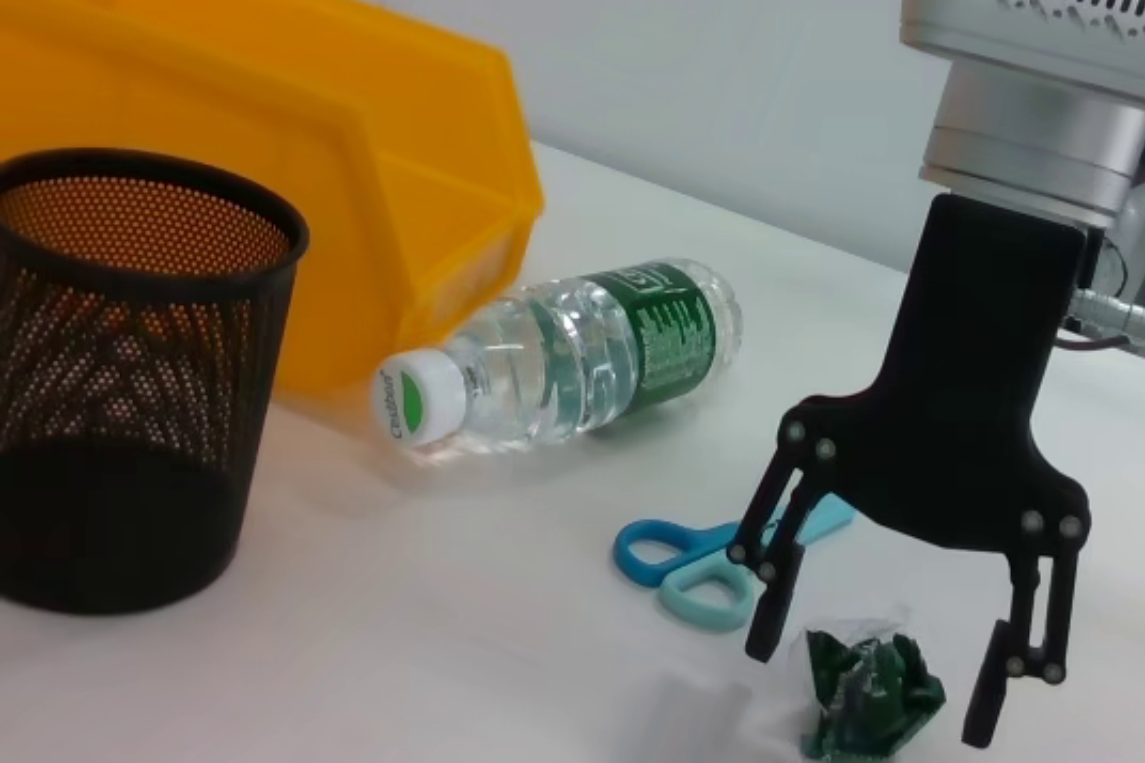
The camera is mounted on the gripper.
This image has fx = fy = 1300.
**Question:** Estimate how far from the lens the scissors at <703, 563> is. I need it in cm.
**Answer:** approx. 44.7 centimetres

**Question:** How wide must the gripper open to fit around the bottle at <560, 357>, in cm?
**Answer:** approx. 5.9 centimetres

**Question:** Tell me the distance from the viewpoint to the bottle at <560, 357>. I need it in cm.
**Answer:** approx. 47.6 centimetres

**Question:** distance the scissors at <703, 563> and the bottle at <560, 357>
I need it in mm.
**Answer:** approx. 90 millimetres

